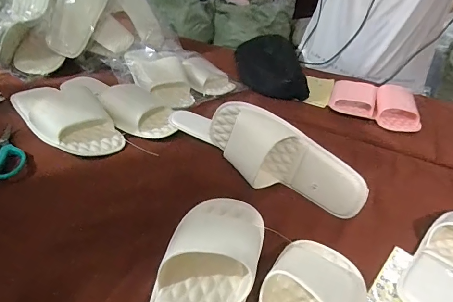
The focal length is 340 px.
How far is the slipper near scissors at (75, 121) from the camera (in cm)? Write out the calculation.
Edges: (10, 97), (125, 145)
Actual span across the view: about 20.5 cm
Apparent span = sqrt((125 - 10)^2 + (145 - 97)^2) = 125 px
Distance from the camera = focal length * actual span / apparent span = 340 * 20.5 / 125 = 55.8 cm
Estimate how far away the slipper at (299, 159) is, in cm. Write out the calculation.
Edges: (214, 112), (357, 214)
Actual span across the view: about 24.5 cm
Apparent span = sqrt((357 - 214)^2 + (214 - 112)^2) = 176 px
Distance from the camera = focal length * actual span / apparent span = 340 * 24.5 / 176 = 47.3 cm
